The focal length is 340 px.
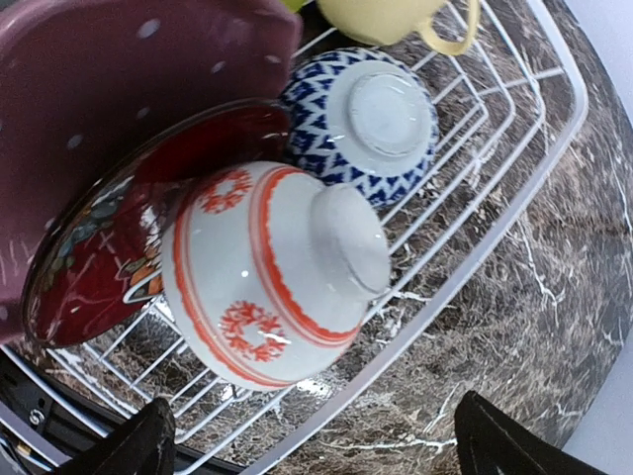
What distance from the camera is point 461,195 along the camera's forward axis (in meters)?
0.288

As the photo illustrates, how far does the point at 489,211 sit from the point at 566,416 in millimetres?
488

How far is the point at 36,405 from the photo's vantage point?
0.204 m

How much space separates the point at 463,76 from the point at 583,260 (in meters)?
0.328

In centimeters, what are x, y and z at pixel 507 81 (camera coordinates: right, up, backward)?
(20.8, 16.4, -28.6)

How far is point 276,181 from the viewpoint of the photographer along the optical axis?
13.5 cm

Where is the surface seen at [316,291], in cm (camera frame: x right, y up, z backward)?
(0.3, -1.9, -12.2)

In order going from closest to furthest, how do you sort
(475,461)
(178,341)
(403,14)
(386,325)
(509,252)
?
(475,461) < (403,14) < (178,341) < (386,325) < (509,252)

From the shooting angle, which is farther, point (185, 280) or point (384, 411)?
point (384, 411)

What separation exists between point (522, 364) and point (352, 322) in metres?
0.365

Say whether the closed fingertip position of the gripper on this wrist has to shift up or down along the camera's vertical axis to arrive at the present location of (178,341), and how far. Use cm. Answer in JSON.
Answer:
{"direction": "down", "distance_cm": 2.5}

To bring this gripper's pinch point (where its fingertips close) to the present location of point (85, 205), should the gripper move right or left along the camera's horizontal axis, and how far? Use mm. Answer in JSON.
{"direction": "left", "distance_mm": 75}

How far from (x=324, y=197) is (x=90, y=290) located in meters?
0.107

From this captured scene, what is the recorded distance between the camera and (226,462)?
0.268 m

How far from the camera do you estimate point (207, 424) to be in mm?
257

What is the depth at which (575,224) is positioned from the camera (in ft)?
1.145

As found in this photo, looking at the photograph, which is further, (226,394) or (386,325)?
(386,325)

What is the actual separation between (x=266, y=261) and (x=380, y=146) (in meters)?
0.096

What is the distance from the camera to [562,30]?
30.3 cm

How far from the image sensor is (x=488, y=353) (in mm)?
333

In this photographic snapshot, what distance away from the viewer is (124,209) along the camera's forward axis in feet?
0.377

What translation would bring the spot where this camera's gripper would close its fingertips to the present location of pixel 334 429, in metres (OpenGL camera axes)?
(0.023, -0.130, -0.200)

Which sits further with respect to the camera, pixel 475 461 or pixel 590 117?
pixel 590 117

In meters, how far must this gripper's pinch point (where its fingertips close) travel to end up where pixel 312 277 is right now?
0.049

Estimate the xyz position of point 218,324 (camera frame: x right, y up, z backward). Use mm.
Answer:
(-32, -30, -116)

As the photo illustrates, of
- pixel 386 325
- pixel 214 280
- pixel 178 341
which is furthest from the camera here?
pixel 386 325

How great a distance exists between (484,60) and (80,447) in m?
0.539
